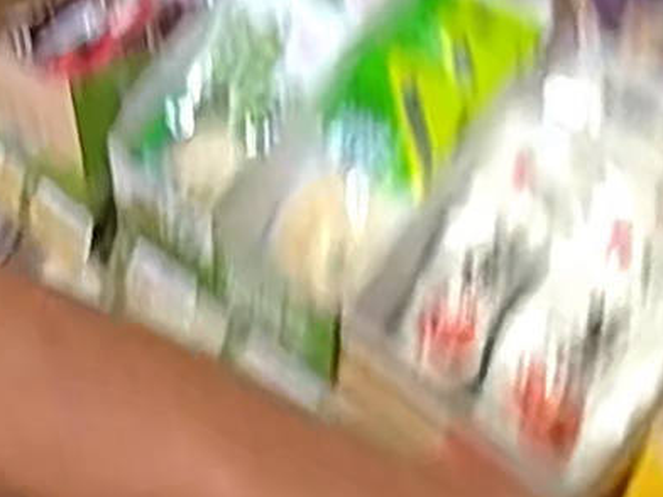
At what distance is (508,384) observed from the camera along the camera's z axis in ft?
1.896

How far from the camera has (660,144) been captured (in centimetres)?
59.7

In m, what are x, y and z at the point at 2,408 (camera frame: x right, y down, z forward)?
(-0.084, 0.041, 0.301)

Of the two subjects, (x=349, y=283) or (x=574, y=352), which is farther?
(x=349, y=283)

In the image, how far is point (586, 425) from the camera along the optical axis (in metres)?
0.562

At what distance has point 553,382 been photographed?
0.569 m

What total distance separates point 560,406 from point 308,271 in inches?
5.68

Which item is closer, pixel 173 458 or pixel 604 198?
pixel 173 458

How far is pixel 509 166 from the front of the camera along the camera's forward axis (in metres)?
0.601

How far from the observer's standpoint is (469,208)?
0.611 meters

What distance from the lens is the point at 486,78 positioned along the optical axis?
2.140 feet

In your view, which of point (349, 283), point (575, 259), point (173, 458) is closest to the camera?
point (173, 458)

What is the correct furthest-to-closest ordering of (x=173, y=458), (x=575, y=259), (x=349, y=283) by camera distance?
(x=349, y=283)
(x=575, y=259)
(x=173, y=458)

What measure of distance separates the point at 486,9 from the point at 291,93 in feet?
0.378

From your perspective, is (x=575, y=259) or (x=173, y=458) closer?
(x=173, y=458)

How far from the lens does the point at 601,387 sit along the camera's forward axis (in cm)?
56.1

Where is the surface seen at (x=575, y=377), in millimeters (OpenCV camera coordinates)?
(111, 59, 566)

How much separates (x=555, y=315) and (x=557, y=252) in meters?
0.029

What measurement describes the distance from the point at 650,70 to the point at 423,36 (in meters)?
0.118

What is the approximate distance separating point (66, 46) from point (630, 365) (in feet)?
1.304

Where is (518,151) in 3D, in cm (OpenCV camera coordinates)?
(9.2, -4.8, 60.3)

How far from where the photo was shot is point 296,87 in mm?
667

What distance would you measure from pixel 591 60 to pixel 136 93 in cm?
25.6
